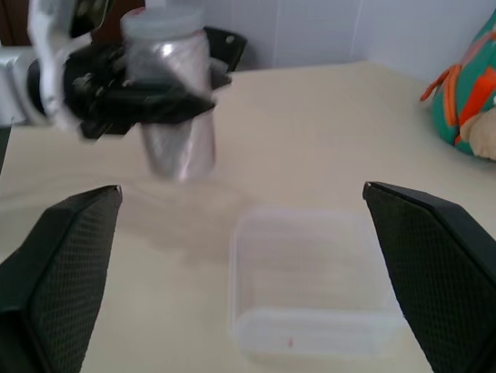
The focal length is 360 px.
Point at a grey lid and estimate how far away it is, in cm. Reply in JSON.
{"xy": [162, 28], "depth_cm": 21.0}
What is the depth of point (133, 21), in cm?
21.2
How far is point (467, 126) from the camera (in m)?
0.41
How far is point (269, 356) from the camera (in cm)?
22.5
